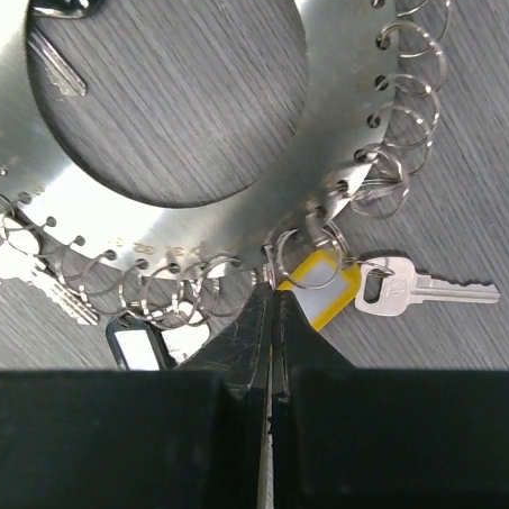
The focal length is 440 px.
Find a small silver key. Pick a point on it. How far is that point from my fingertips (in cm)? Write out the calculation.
Where the fingertips would meet: at (272, 297), depth ≈ 14.9 cm
Small silver key: at (405, 289), depth ≈ 15.9 cm
Forward = object depth − fingertip depth = 15.9 − 14.9 = 1.0 cm
Right of the fingertips ≈ 4.8 cm
Down from the fingertips ≈ -0.2 cm
Total distance = √(forward² + right² + down²) = √(1.0² + 4.8² + (-0.2)²) = 4.9 cm
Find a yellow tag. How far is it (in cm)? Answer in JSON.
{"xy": [321, 303], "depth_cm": 15.9}
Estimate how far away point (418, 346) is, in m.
0.168
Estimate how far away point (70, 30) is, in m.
0.134
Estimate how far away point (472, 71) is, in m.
0.133
